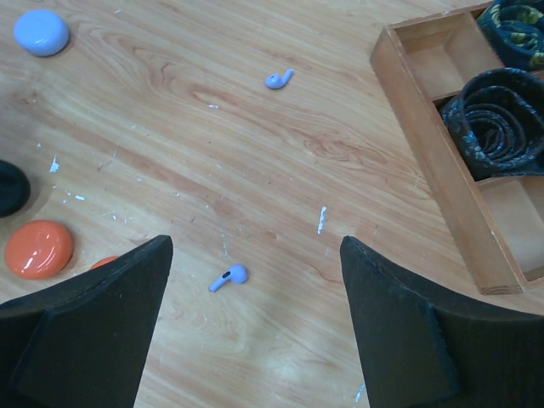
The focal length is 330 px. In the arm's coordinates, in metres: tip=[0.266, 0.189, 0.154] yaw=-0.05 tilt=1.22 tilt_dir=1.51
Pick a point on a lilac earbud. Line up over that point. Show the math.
Lilac earbud: pixel (228, 277)
Going straight down, the gripper lands at: (253, 281)
Error right in the picture ≈ -0.021 m
Error up in the picture ≈ 0.001 m
Picture right, in the arm's axes = (cos(yaw), sin(yaw)) = (cos(-0.05), sin(-0.05)) = (0.999, -0.050)
Picture up, in the arm's axes = (-sin(yaw), cos(yaw)) = (0.050, 0.999)
Move = error right × picture right + error up × picture up = -0.021 × (0.999, -0.050) + 0.001 × (0.050, 0.999) = (-0.021, 0.002) m
Goal = tip + move = (0.266, 0.189) + (-0.021, 0.002) = (0.245, 0.191) m
Length of the move = √((-0.021)² + 0.002²) = 0.021 m
Lined up before moving (within 0.02 m)? 0.021 ≥ 0.02, so no
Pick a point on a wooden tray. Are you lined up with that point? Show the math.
Wooden tray: pixel (425, 144)
Going straight down, the gripper lands at: (253, 281)
Error right in the picture ≈ 0.156 m
Error up in the picture ≈ 0.122 m
Picture right, in the arm's axes = (cos(yaw), sin(yaw)) = (cos(-0.05), sin(-0.05)) = (0.999, -0.050)
Picture up, in the arm's axes = (-sin(yaw), cos(yaw)) = (0.050, 0.999)
Move = error right × picture right + error up × picture up = 0.156 × (0.999, -0.050) + 0.122 × (0.050, 0.999) = (0.162, 0.114) m
Goal = tip + move = (0.266, 0.189) + (0.162, 0.114) = (0.428, 0.303) m
Length of the move = √(0.162² + 0.114²) = 0.198 m
Lined up (within 0.02 m)? 0.198 ≥ 0.02, so no
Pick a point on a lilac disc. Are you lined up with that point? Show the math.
Lilac disc: pixel (41, 32)
Going straight down, the gripper lands at: (253, 281)
Error right in the picture ≈ -0.219 m
Error up in the picture ≈ 0.238 m
Picture right, in the arm's axes = (cos(yaw), sin(yaw)) = (cos(-0.05), sin(-0.05)) = (0.999, -0.050)
Picture up, in the arm's axes = (-sin(yaw), cos(yaw)) = (0.050, 0.999)
Move = error right × picture right + error up × picture up = -0.219 × (0.999, -0.050) + 0.238 × (0.050, 0.999) = (-0.207, 0.249) m
Goal = tip + move = (0.266, 0.189) + (-0.207, 0.249) = (0.059, 0.438) m
Length of the move = √((-0.207)² + 0.249²) = 0.324 m
Lined up (within 0.02 m)? 0.324 ≥ 0.02, so no
